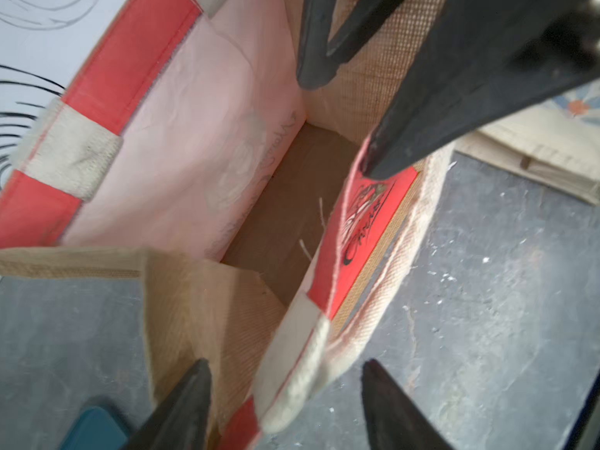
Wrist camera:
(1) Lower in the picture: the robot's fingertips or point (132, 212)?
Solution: the robot's fingertips
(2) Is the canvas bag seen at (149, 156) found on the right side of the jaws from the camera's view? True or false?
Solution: false
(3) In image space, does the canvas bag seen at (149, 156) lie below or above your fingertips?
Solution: above
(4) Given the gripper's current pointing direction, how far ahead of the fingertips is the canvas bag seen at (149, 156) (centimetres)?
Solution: 10.7 centimetres
